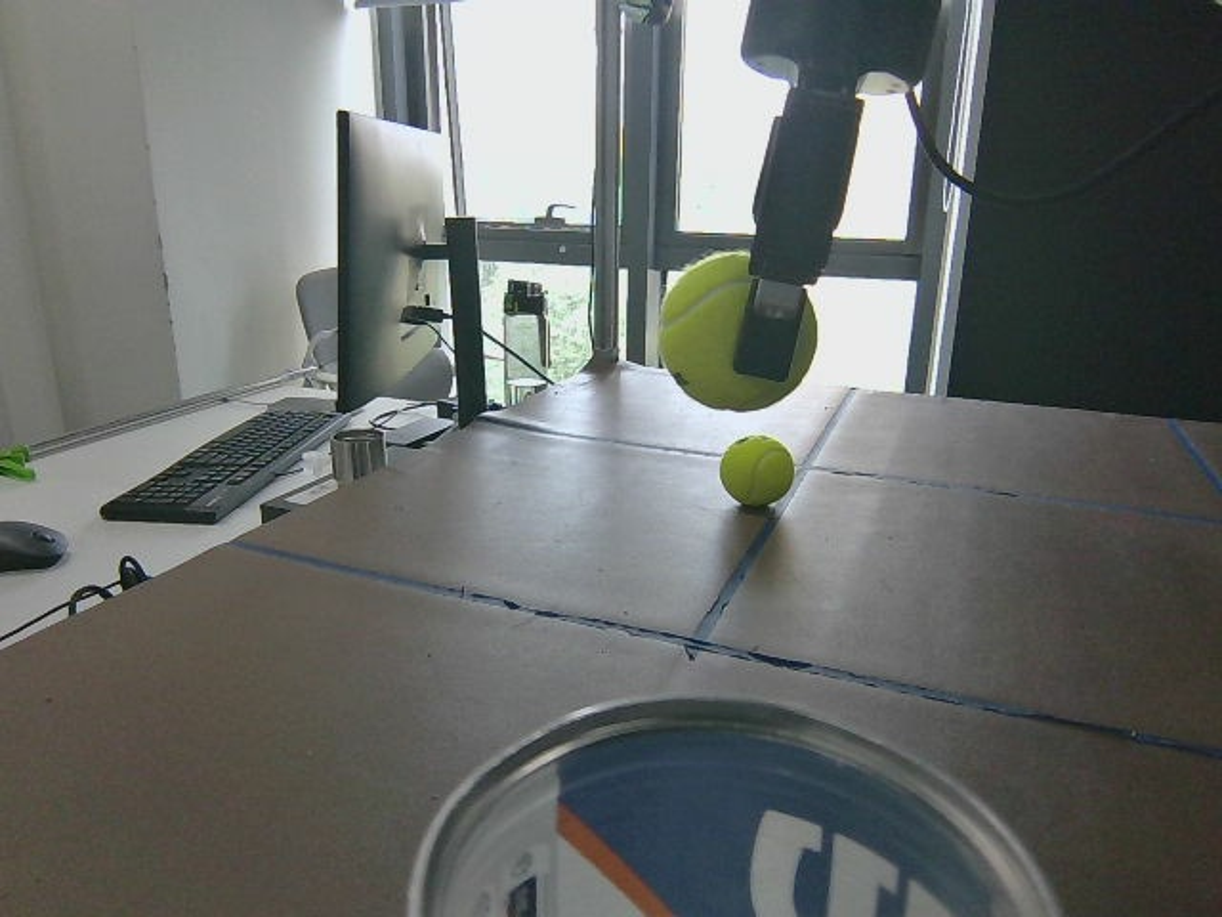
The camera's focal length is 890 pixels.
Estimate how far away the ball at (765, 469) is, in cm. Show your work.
Real span ≈ 6.5 cm
Edges: (720, 469), (793, 469)
Apparent span = 793 - 720 = 73 px
Depth = focal length · real span / apparent span = 890 · 6.5 / 73 = 79.2 cm
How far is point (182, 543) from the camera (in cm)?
97.0
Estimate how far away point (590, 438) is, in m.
1.031
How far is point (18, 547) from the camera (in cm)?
89.7
